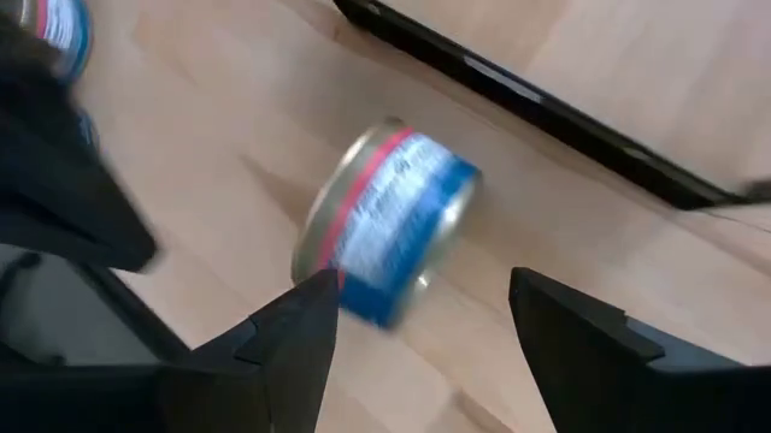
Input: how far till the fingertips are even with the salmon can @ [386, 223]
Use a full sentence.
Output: Moving straight along its axis, the tool tip reaches the level of the salmon can @ [386, 223] after 0.027m.
